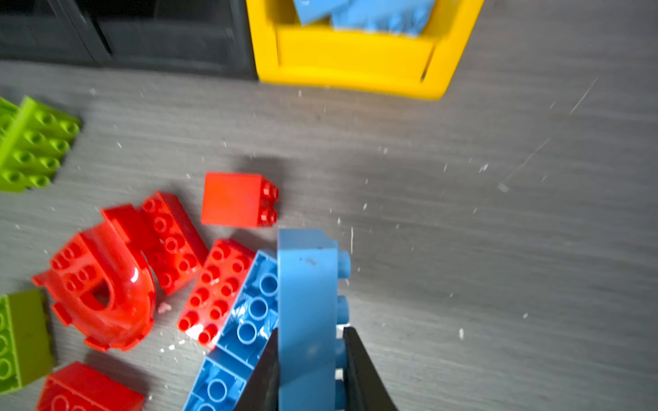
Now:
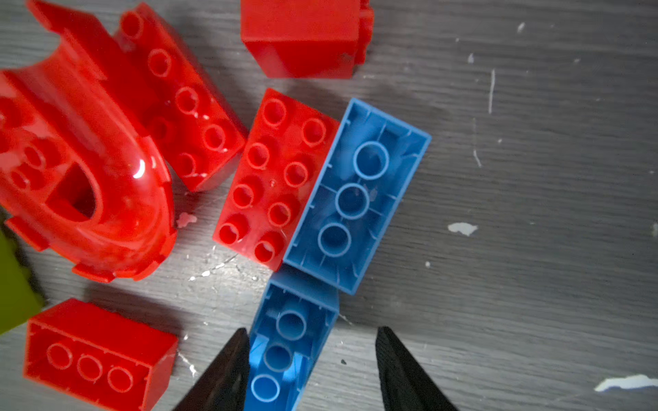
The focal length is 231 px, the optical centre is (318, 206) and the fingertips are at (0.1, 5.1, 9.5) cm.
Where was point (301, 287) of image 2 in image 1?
[226, 363]
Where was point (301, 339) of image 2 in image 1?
[222, 401]
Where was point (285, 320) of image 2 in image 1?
[214, 386]
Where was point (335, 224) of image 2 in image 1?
[248, 322]
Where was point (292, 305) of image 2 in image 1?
[219, 375]
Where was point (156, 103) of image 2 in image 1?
[155, 245]
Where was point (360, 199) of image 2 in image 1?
[263, 307]
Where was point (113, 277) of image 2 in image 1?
[108, 347]
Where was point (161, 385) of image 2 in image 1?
out of view
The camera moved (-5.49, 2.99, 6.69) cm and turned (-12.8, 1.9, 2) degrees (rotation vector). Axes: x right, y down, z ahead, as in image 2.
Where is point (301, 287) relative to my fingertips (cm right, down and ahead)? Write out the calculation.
Match in image 1: (226, 363)
Lens distortion: small
Without the rotation = (226, 363) rotated by (12.8, -1.9, -2) degrees = (232, 301)
Parallax in x = 232 - 301 = -69 px
Pixels from centre = 232 - 318 = -86 px
Depth = (focal length · move right - pixels from centre · move ahead) / parallax = (231 · (-5.49) - (-86) · 6.69) / (-69) = (-1268.19 - (-575.34)) / (-69) = -692.85 / (-69) = 10.0 cm
Right of the camera ≈ -0.7 cm
Down from the camera ≈ 3.3 cm
Offset = (right, down, depth) - fingertips = (-0.7, 3.3, 10.0) - (0.1, 5.1, 9.5) = (-0.8, -1.8, 0.5) cm
Between the fingers? maybe
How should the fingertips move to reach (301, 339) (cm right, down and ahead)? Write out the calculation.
Match in image 1: (222, 401)
Lens distortion: small
Without the rotation = (222, 401) rotated by (12.8, -1.9, -2) degrees = (232, 330)
Parallax in x = 232 - 301 = -69 px
Pixels from centre = 232 - 318 = -86 px
Depth = (focal length · move right - pixels from centre · move ahead) / parallax = (231 · (-5.49) - (-86) · 6.69) / (-69) = (-1268.19 - (-575.34)) / (-69) = -692.85 / (-69) = 10.0 cm
Right of the camera ≈ -0.8 cm
Down from the camera ≈ 5.3 cm
Offset = (right, down, depth) - fingertips = (-0.8, 5.3, 10.0) - (0.1, 5.1, 9.5) = (-0.9, 0.2, 0.5) cm
Between the fingers? yes
